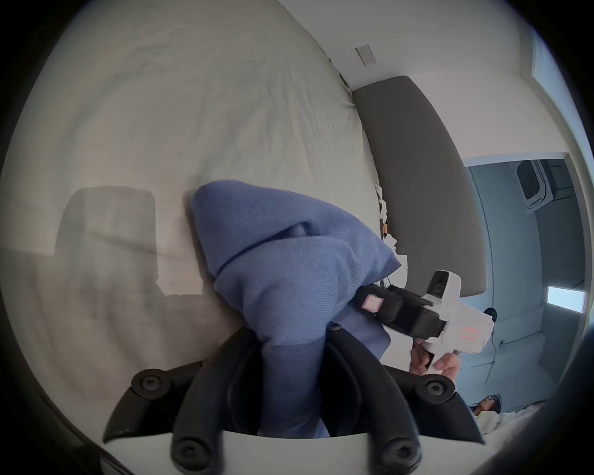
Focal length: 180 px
> How far from the spot at (207, 103) is the spot at (199, 280)? Answer in metres.
roughly 0.121 m
> What's the z-distance of the spot at (375, 132) from the camera? Answer in metres.
roughly 0.873 m
> Do you think the spot at (354, 154) or the spot at (242, 245) is closer to the camera?
the spot at (242, 245)
> Camera distance of the spot at (207, 103)? Answer in metres.
roughly 0.091 m
> Distance of the spot at (424, 124) from the lens? Answer in metres.
roughly 0.687 m
> Please compute the straight-line distance between the spot at (242, 245) and the spot at (375, 132). Answer in metres.
roughly 1.132 m
> Checking: how far is the spot at (199, 280) from my camera right now? Answer in metres.
roughly 0.087 m
> What's the camera's distance to the spot at (328, 113)? Answer in metres.
roughly 0.325 m
